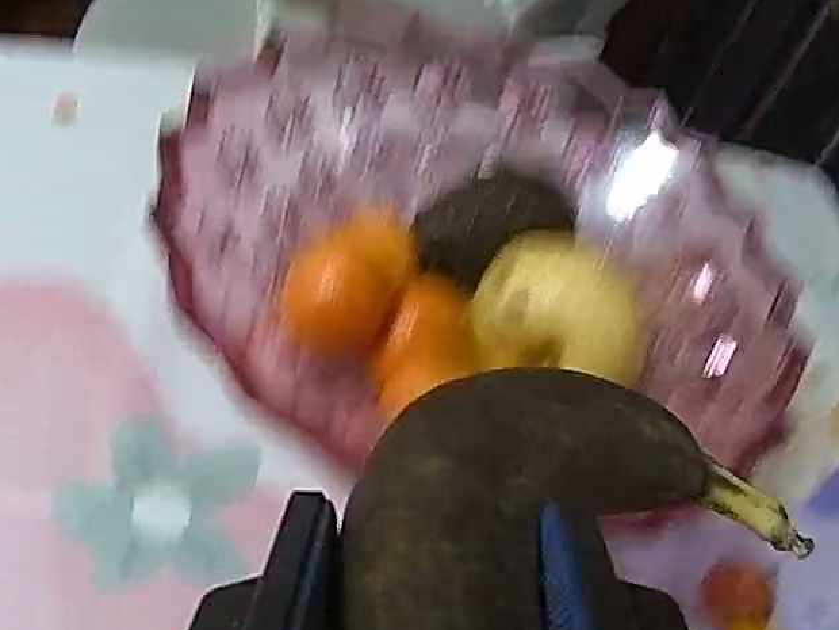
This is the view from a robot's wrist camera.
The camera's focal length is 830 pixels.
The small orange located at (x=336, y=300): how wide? 4.1cm
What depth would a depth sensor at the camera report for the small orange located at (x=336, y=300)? 29.6cm
